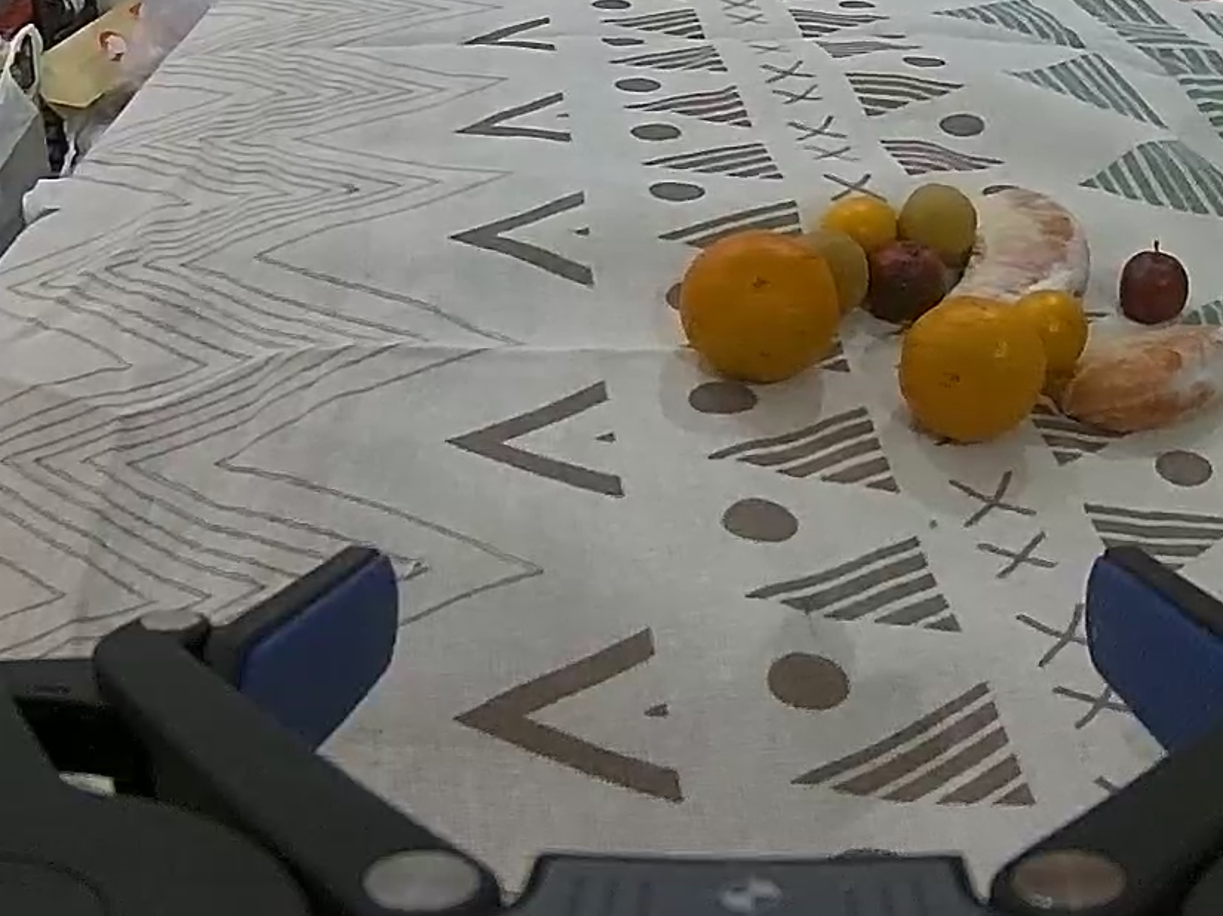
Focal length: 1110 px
- Which horizontal direction does the green fruit at pixel (936, 214) take toward the dark red fruit at pixel (1149, 280) in this image, right or left?
A: right
B: left
- A
- For the orange at pixel (755, 301) to end up at the dark red fruit at pixel (1149, 280), does it shift right or left?
A: left
B: right
- B
- Is the orange at pixel (755, 301) narrow enough for the fingers, given they open to 10 cm?
A: Yes
B: No
- A
